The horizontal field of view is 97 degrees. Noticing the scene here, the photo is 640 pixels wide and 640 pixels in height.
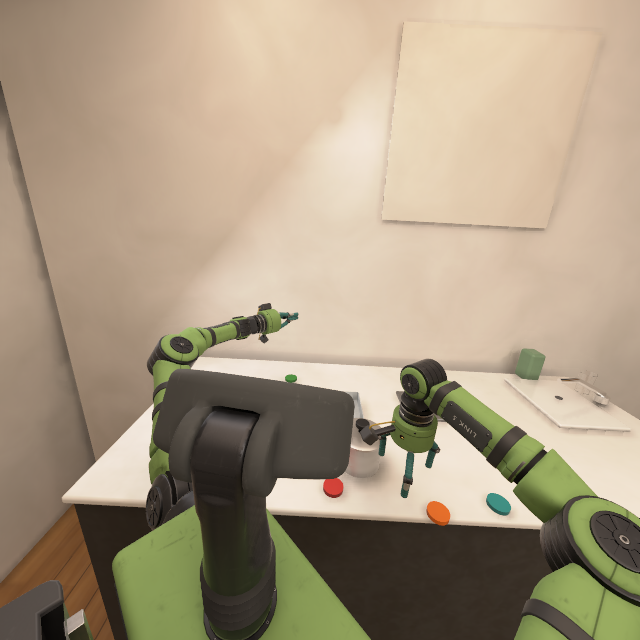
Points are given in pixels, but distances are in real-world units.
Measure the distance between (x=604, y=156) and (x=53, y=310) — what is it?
94.22 inches

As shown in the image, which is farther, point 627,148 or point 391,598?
point 627,148

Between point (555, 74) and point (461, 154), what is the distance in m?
0.37

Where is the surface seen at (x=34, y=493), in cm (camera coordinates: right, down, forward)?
(-129.1, 78.5, 127.1)

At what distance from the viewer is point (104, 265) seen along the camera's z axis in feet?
3.98

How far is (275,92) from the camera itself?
1008 millimetres

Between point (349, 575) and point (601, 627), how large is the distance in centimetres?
61.0

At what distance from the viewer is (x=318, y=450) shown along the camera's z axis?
21.5 cm

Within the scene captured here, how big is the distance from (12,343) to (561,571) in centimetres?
173.5

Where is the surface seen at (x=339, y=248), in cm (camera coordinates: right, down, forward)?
(8.1, -29.9, 117.4)

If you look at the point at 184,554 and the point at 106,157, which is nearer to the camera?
the point at 184,554

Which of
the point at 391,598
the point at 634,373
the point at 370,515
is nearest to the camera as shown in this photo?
the point at 370,515

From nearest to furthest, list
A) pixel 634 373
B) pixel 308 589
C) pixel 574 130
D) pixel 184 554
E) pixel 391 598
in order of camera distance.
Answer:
1. pixel 308 589
2. pixel 184 554
3. pixel 391 598
4. pixel 574 130
5. pixel 634 373

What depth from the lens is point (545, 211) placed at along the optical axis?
1106mm

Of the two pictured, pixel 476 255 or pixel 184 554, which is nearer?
pixel 184 554

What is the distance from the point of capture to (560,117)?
1008 millimetres

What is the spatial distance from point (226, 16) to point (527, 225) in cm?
132.3

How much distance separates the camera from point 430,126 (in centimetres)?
102.4

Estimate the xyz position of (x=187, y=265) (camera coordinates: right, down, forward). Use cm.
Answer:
(-56.9, -23.4, 120.8)

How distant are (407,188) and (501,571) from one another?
47.23 inches

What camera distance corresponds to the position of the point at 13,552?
119.4cm

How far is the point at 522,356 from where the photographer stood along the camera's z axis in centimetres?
123.0

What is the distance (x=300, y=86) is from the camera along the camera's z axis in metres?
1.00
